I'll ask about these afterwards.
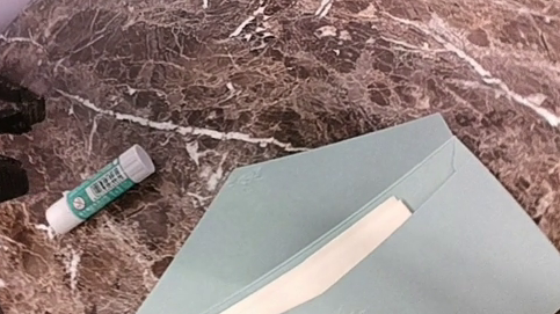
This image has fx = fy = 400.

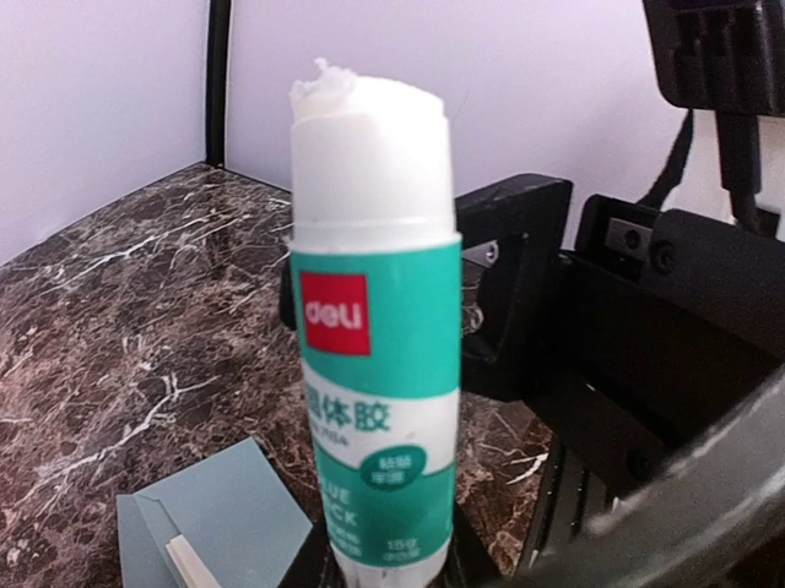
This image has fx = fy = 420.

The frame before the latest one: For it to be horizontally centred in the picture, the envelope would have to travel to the left.
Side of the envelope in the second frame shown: left.
